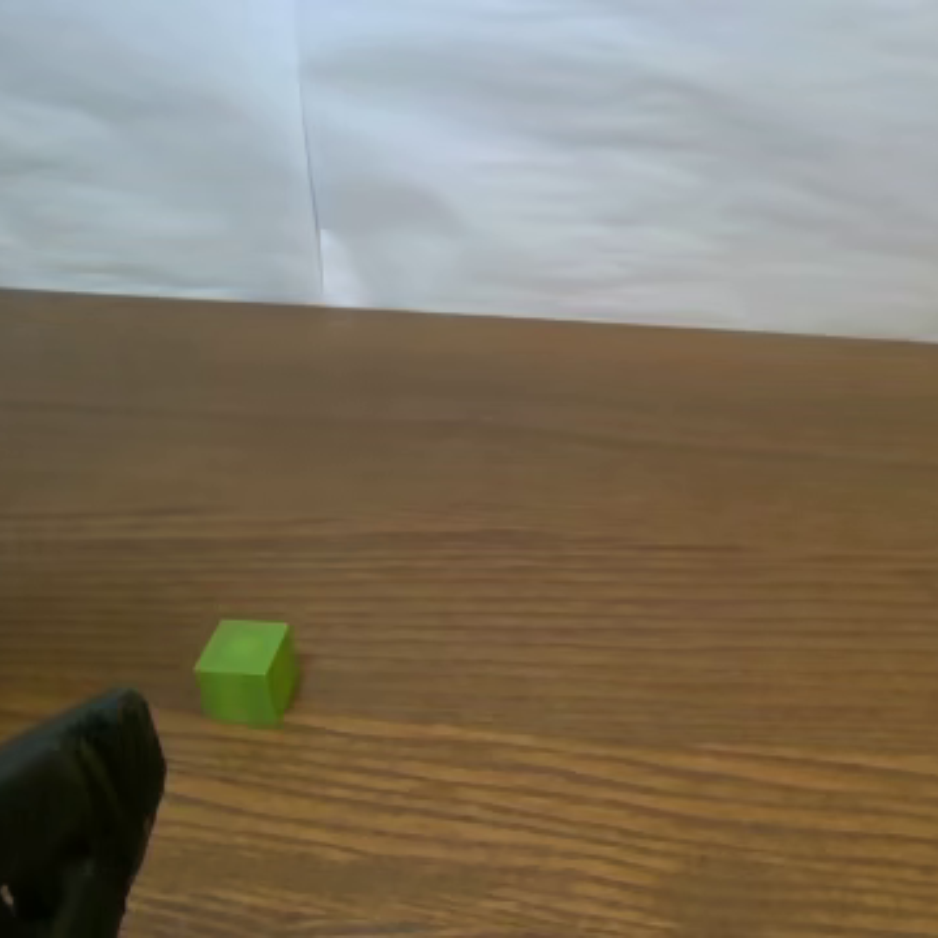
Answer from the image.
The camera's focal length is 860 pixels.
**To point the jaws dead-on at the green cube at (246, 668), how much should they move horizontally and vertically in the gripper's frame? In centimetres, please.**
left: 11.9 cm / down: 12.9 cm

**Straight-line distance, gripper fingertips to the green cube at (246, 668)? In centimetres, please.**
23.6 cm

